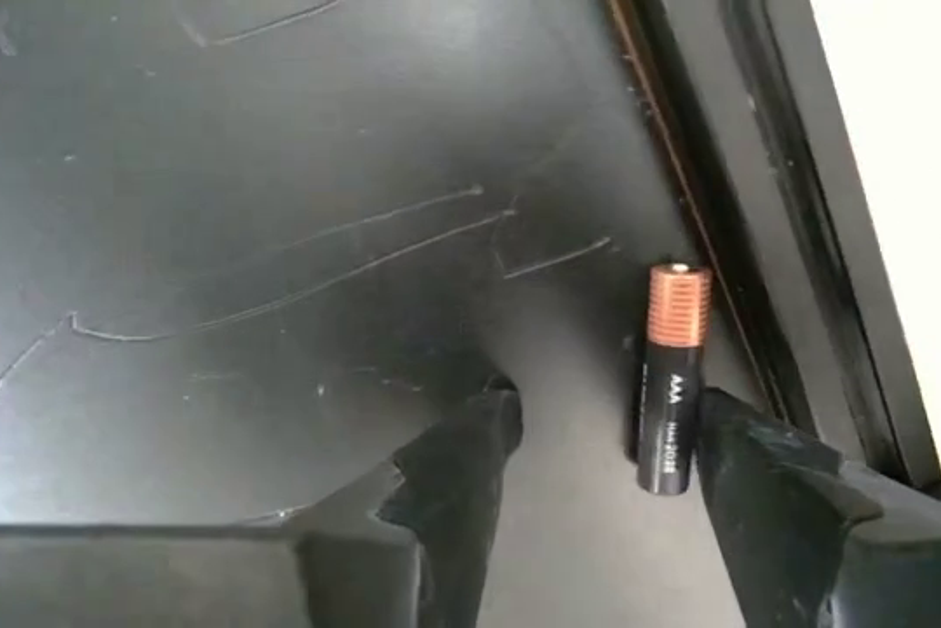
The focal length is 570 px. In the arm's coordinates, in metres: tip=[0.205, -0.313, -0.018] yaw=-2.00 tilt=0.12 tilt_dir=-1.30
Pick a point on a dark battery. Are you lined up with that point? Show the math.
Dark battery: pixel (666, 377)
Going straight down, the gripper lands at: (587, 413)
Offset right in the image ≈ 0.012 m
Offset up in the image ≈ 0.011 m
Image right, in the arm's axes = (cos(yaw), sin(yaw)) = (cos(-2.00), sin(-2.00)) = (-0.416, -0.909)
Image up, in the arm's axes = (-sin(yaw), cos(yaw)) = (0.909, -0.416)
Move = offset right × image right + offset up × image up = 0.012 × (-0.416, -0.909) + 0.011 × (0.909, -0.416) = (0.005, -0.015) m
Goal = tip + move = (0.205, -0.313) + (0.005, -0.015) = (0.210, -0.328) m
Distance to move = √(0.005² + (-0.015)²) = 0.016 m
Lined up (within 0.02 m)? 0.016 < 0.02, so yes
